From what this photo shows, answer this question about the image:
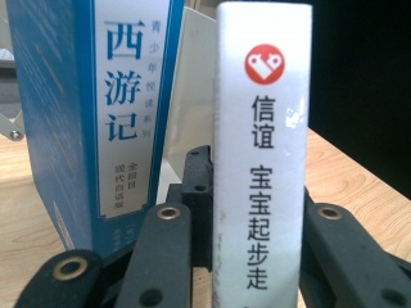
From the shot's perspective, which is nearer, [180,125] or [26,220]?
[26,220]

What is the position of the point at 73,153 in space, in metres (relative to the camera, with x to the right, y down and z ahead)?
(-0.049, 0.000, 0.102)

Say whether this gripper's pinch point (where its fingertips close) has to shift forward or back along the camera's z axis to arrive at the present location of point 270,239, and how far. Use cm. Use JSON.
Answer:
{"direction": "back", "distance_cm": 4.9}

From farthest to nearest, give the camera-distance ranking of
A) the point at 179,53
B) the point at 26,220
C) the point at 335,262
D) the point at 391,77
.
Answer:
1. the point at 391,77
2. the point at 179,53
3. the point at 26,220
4. the point at 335,262

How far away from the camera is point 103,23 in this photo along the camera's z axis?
6.9 centimetres

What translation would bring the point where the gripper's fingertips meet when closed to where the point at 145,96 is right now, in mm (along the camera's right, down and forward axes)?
(-28, -24, -26)

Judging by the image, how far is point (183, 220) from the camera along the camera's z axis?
0.230ft

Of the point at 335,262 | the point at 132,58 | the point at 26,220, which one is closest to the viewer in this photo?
the point at 335,262

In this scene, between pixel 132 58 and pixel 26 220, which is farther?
pixel 26 220

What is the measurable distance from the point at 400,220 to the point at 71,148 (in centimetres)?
38.8

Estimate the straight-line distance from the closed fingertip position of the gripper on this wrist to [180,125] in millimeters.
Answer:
189

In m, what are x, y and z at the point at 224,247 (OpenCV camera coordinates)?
(0.004, 0.022, 0.065)

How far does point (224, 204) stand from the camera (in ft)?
0.207

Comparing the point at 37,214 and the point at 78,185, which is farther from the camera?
the point at 37,214

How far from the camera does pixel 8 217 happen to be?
23.1 centimetres

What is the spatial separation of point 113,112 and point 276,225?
0.186 ft

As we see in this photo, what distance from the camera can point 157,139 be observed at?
99 millimetres

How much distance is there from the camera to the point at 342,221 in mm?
70

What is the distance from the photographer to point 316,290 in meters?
0.065

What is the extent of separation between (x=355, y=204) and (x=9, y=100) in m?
1.673

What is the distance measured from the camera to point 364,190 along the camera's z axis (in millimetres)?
378

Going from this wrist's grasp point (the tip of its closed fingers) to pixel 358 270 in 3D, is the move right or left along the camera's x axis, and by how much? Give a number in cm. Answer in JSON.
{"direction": "right", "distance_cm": 2.0}

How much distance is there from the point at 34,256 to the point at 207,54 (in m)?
0.212

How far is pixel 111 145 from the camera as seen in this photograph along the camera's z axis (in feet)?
0.298

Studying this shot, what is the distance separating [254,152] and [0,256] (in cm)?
23.2

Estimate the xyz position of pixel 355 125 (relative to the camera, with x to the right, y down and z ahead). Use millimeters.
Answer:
(429, -83, 799)

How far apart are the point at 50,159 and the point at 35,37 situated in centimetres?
7.1
